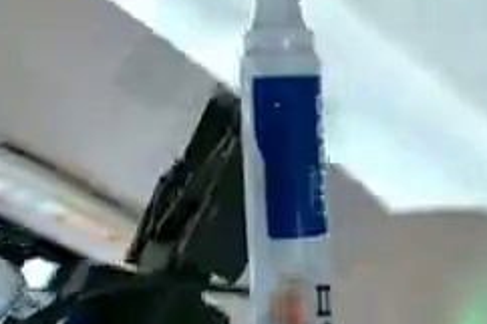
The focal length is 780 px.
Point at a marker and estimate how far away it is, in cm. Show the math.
Location: (290, 264)
Edges: (251, 278), (329, 274)
Size in the image = √((329 - 251)² + (278 - 274)²) = 78 px
Physical size ≈ 1.4 cm
Depth = focal length · physical size / size in the image = 780 · 1.4 / 78 = 14.0 cm
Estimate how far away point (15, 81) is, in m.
0.597
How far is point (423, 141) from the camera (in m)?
0.360
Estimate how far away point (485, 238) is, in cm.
47.5
